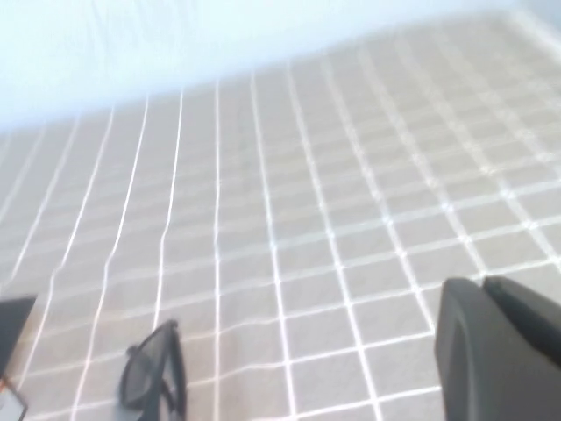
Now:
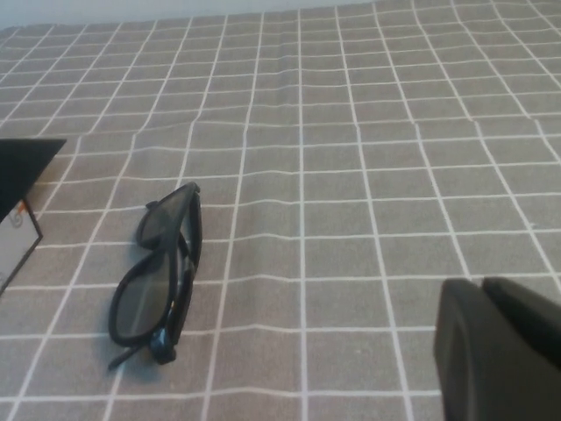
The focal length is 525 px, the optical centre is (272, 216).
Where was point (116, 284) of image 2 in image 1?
out of view
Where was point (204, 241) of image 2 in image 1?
[189, 385]
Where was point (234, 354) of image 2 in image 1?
out of view
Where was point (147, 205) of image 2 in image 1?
[128, 351]
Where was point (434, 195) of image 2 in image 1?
[411, 287]
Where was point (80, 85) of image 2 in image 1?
[46, 205]
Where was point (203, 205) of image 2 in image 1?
[184, 339]
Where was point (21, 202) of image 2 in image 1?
[2, 380]
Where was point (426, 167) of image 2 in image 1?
[399, 254]
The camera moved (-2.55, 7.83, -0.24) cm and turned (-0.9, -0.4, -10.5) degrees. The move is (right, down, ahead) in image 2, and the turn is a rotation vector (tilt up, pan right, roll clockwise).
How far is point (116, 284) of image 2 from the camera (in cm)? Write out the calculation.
In image 1: out of view, so can't triangulate
Depth ≈ 33.0 cm
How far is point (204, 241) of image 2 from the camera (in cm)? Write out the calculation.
In image 1: (189, 385)
Lens distortion: small
With the camera's turn undone = (189, 385) rotated by (0.9, 0.4, 10.5) degrees = (165, 358)
Parallax in y = 358 − 241 = 117 px
Pixels from centre = 358 − 216 = 142 px
Depth = (focal length × move down − pixels from centre × move ahead) ÷ parallax = (525 × 7.83 − 142 × (-0.24)) ÷ 117 = (4110.75 − (-34.08)) ÷ 117 = 4144.83 ÷ 117 = 35.4 cm
